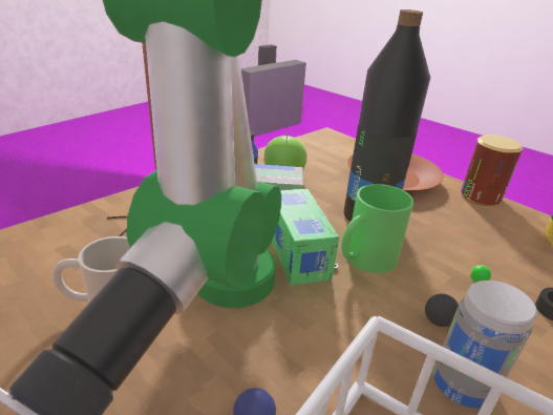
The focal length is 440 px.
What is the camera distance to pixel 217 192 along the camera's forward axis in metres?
0.349

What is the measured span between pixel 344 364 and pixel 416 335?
7.5cm

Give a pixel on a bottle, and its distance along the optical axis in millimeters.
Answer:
(389, 110), 621 millimeters

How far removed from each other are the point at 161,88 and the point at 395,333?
0.277 meters

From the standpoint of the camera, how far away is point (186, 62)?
0.320 meters

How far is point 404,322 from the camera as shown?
1.757 ft

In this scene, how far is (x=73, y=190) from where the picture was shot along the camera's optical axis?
2.634 metres

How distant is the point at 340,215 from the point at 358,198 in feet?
0.512

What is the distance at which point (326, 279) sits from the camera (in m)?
0.593

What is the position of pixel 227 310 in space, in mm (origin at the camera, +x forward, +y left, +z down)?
(535, 61, 127)

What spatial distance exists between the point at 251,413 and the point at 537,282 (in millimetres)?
468

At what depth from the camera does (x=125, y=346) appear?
291 mm

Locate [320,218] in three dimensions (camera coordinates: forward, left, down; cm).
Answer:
(59.7, -5.9, 1.5)

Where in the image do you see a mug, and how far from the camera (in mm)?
(377,228), 581 mm

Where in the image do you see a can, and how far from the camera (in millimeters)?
(490, 169), 771 millimeters

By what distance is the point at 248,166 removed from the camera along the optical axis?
451 mm

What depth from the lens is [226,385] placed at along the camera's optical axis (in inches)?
17.36
